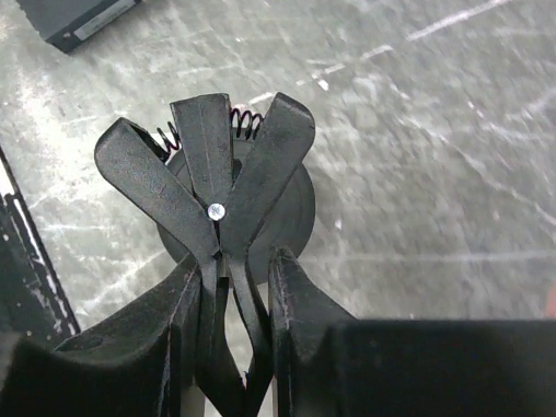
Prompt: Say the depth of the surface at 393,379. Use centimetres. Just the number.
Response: 3.2

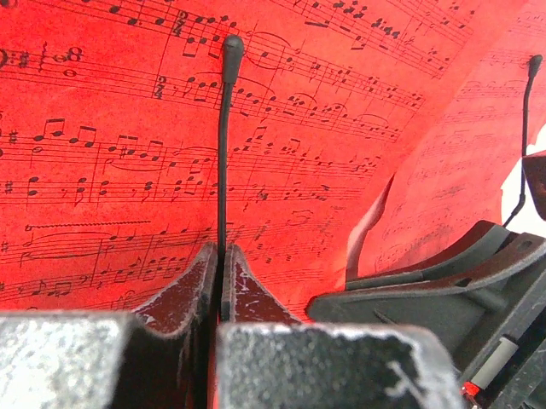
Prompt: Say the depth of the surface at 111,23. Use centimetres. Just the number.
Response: 8.5

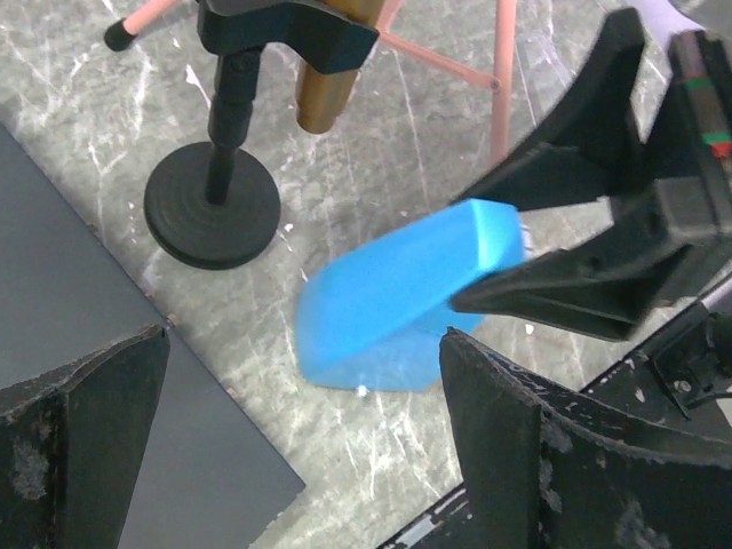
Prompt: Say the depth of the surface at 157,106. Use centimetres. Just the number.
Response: 41.0

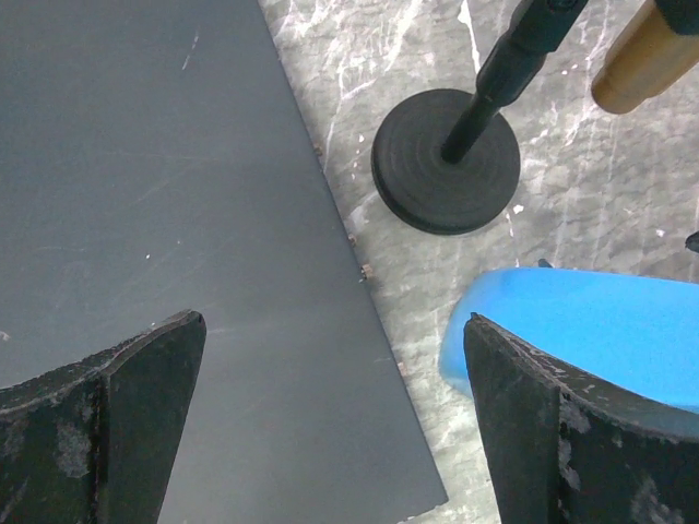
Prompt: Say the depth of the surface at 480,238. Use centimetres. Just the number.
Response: 34.6

